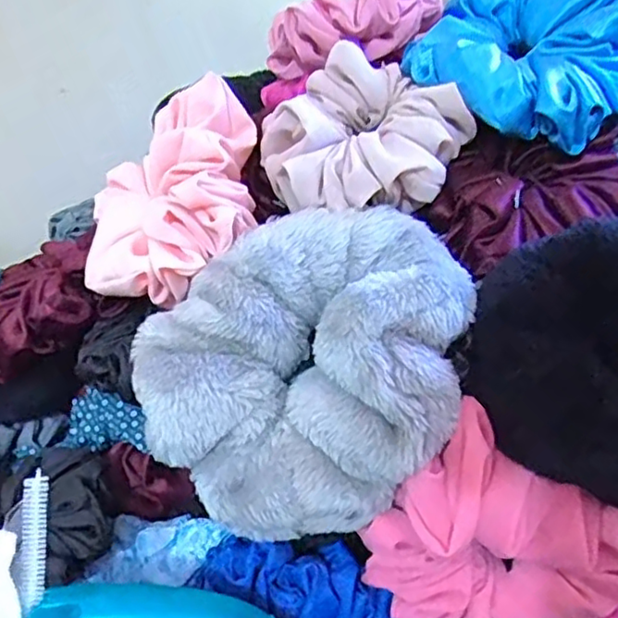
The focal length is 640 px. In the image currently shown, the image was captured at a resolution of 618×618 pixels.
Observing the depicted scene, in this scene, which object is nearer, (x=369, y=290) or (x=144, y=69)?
(x=369, y=290)

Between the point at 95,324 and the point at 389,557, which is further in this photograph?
the point at 95,324

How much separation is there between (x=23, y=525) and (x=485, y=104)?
27.0 centimetres

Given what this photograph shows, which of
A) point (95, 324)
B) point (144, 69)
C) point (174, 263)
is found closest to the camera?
point (174, 263)

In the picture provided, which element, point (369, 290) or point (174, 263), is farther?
point (174, 263)

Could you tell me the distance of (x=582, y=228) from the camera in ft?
0.862

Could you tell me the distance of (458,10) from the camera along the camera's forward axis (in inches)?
13.81

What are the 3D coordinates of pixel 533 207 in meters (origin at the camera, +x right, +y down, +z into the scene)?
(0.107, -0.049, 0.306)

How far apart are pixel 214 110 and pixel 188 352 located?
0.429ft

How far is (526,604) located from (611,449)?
0.082m

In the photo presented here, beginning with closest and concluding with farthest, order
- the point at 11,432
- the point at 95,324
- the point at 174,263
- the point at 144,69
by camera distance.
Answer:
the point at 174,263 < the point at 95,324 < the point at 11,432 < the point at 144,69

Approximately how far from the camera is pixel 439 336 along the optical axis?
0.825 ft

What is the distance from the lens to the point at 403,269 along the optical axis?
26.6 centimetres

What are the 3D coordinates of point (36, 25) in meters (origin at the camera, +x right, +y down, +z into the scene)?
(-0.265, -0.275, 0.621)

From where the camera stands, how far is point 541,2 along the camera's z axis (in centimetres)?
34.3

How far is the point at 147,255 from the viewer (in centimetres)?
29.1

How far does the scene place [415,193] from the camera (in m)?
0.300

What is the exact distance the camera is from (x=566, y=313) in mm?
251

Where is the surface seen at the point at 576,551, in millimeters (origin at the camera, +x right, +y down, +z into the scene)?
(109, 99, 261)

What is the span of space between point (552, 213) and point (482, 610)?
18.1cm

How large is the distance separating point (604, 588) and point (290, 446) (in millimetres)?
146

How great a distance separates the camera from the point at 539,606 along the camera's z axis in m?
0.271

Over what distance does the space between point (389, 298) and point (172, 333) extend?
0.092 meters
